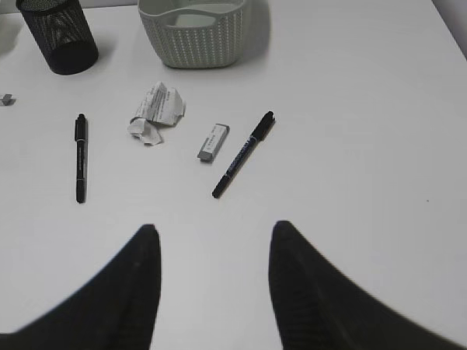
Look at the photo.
The side of the gripper that the basket near [193, 34] is on is the left.
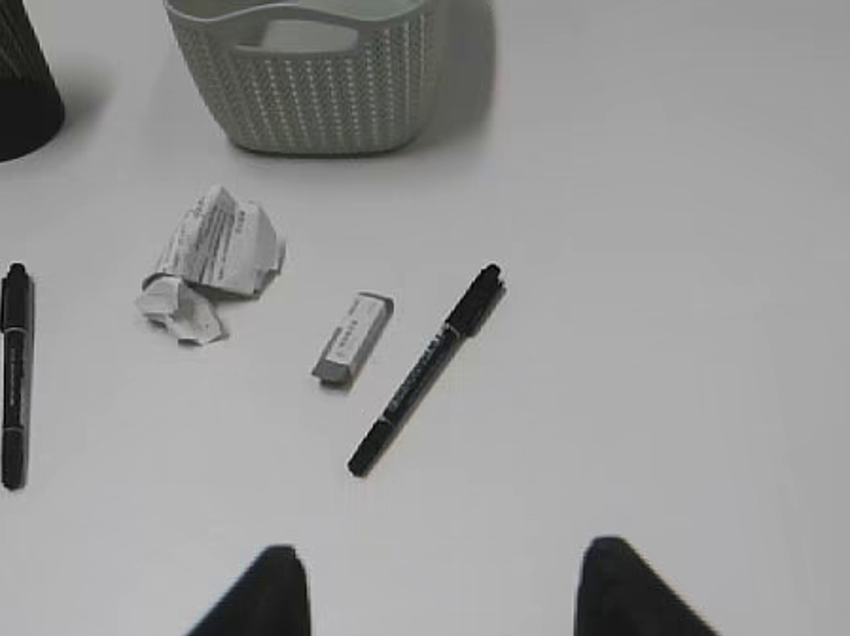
The side of the gripper that the black pen near [470, 313] is on is the right.
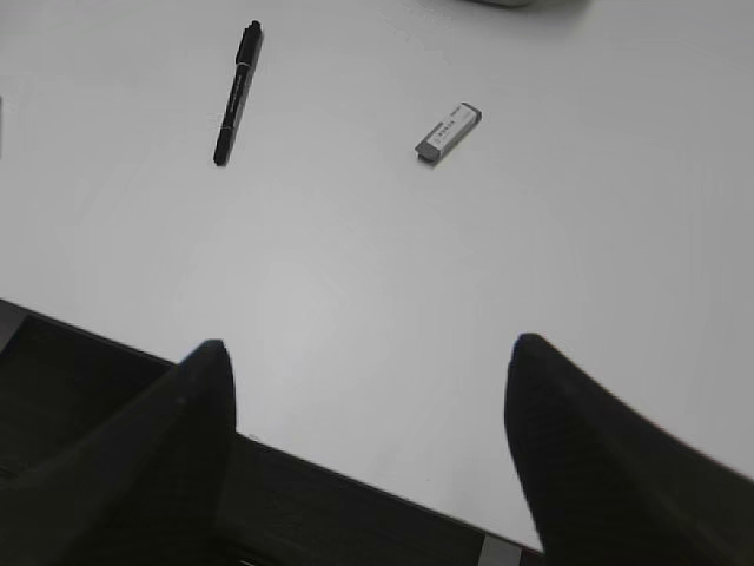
The side of the gripper that the black pen near [252, 34] is on is the left.
